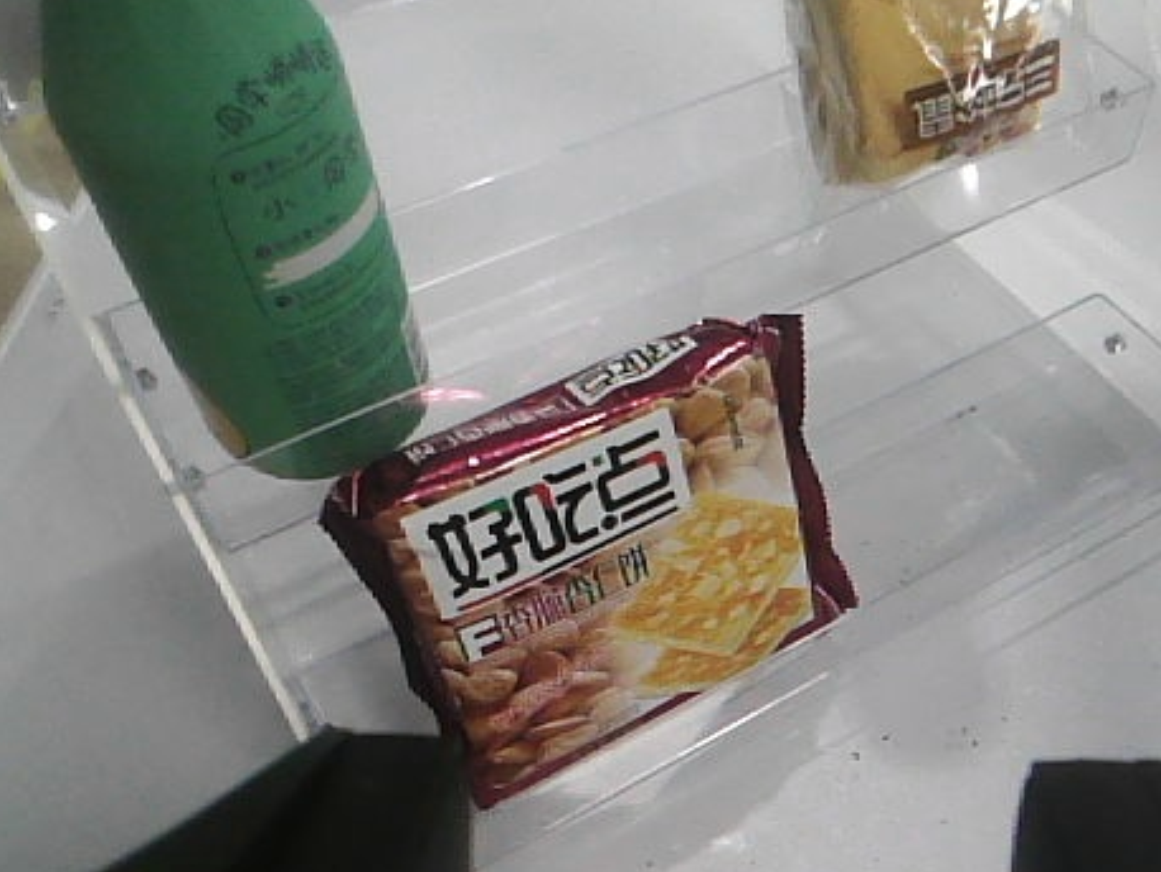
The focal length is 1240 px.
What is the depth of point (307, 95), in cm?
28.1
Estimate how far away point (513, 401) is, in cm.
35.4
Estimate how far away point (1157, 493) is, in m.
0.488
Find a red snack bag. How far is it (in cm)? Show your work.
Position in the image: (591, 551)
Opposite edges: (403, 648), (802, 437)
Size in pixels = sqrt((802 - 403)^2 + (648 - 437)^2) = 451 px
Physical size ≈ 13.3 cm
Distance = focal length * physical size / size in pixels = 1240 * 13.3 / 451 = 36.6 cm
